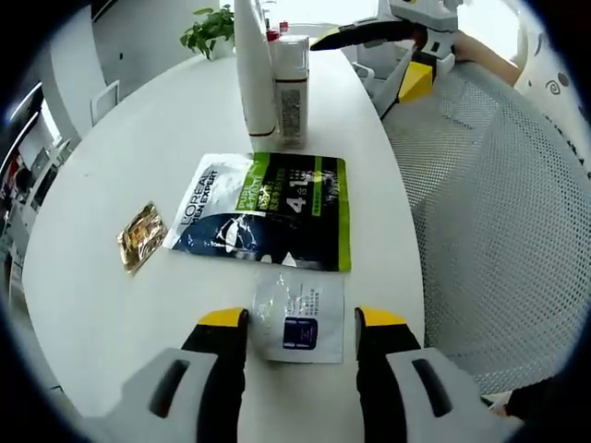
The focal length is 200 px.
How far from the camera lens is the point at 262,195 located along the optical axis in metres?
0.17

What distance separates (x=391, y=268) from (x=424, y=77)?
0.16m

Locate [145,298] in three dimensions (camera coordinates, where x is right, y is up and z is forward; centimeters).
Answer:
(-13.3, -6.7, 11.9)

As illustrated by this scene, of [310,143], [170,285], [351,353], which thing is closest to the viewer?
[351,353]

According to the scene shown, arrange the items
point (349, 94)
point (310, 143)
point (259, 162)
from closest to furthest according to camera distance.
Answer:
point (259, 162) < point (310, 143) < point (349, 94)

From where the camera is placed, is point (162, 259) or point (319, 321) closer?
point (319, 321)

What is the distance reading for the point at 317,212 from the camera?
0.528 feet

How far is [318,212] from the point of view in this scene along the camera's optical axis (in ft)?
0.53

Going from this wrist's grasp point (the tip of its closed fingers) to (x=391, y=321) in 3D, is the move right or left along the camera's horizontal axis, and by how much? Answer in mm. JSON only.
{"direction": "right", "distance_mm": 52}

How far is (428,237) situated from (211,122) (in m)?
0.33

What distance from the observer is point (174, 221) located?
15.9 cm

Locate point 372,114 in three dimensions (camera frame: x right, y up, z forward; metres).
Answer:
(0.116, 0.169, 0.263)

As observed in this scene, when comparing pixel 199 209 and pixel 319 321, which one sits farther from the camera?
pixel 199 209

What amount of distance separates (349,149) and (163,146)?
0.879ft

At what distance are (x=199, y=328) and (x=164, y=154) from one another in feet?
0.82

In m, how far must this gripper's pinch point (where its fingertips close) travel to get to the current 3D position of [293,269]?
0.02

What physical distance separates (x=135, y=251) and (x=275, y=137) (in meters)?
0.18

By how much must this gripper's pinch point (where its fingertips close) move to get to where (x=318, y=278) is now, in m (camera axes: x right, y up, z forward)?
(0.016, 0.010, 0.010)

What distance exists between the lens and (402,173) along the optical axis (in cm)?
20.8

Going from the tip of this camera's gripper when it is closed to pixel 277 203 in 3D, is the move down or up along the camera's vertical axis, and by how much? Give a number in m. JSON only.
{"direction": "up", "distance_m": 0.065}

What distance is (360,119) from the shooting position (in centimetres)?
25.1

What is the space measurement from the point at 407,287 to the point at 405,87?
0.16 meters

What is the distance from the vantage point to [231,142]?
0.22 m

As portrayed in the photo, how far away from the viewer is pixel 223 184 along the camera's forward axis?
0.18m

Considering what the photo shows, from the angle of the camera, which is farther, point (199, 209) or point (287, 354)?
point (199, 209)

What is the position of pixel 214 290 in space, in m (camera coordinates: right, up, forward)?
(-0.063, -0.051, 0.128)

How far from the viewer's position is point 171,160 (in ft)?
0.68
